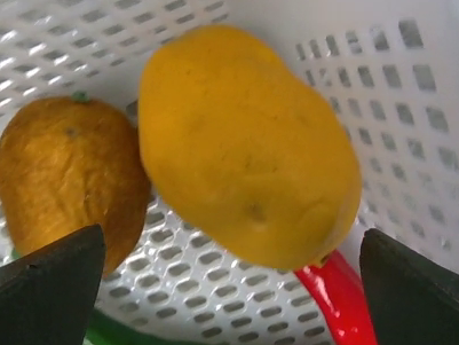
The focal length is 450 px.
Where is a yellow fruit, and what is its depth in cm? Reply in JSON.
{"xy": [247, 151], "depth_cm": 13.1}
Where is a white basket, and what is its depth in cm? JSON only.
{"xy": [387, 7], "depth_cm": 10.2}
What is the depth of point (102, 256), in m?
0.116
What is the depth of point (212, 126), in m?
0.132
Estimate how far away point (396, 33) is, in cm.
10.4
